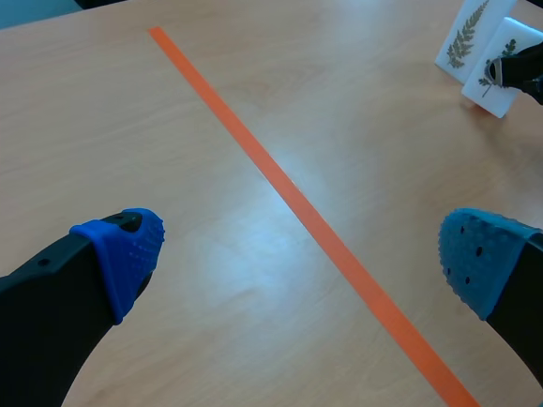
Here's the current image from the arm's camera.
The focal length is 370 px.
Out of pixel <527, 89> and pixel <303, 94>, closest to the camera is pixel <527, 89>.
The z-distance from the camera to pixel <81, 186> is 34.4 cm.
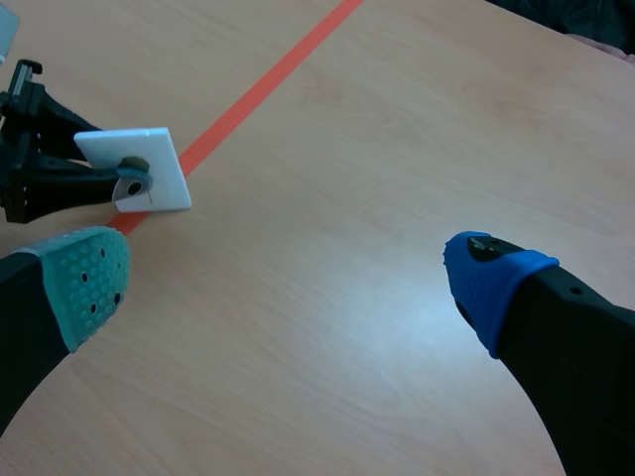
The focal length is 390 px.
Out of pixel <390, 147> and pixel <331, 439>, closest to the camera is pixel <331, 439>.
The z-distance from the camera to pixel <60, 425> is 24.3 cm.
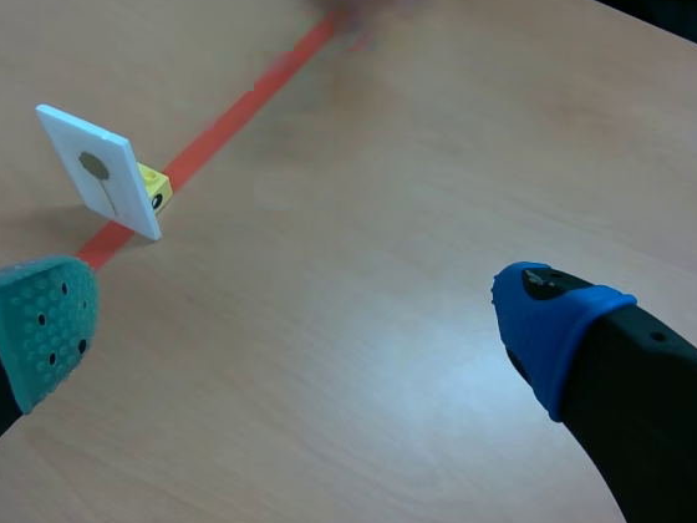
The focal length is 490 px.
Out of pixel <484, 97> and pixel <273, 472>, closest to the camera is pixel <273, 472>.
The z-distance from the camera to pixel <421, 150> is 39.1 cm.
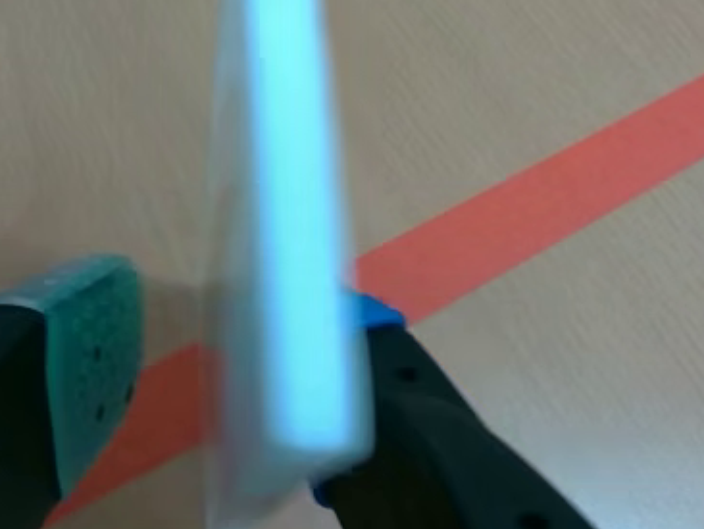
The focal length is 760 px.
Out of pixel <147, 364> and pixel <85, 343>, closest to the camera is pixel <85, 343>.
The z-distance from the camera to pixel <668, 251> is 19.5 cm.
